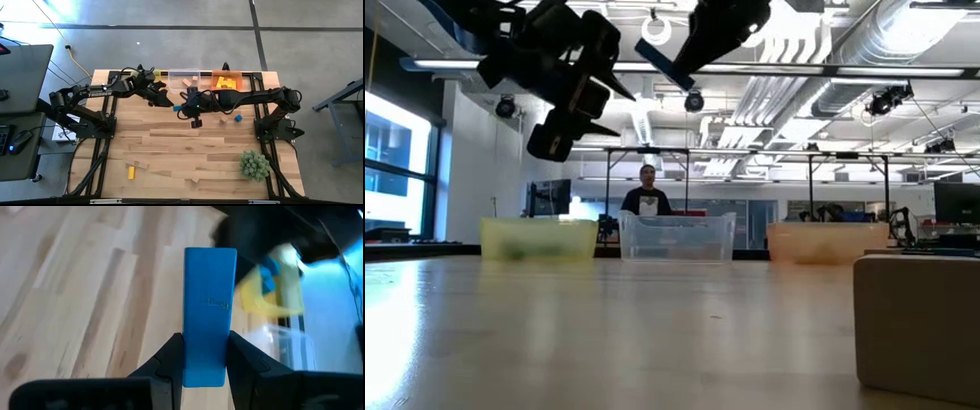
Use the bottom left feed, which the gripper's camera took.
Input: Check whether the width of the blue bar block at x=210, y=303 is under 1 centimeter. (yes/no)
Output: No
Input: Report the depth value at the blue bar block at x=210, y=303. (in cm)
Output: 8.9 centimeters
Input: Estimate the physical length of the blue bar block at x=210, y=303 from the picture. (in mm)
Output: 71 millimeters
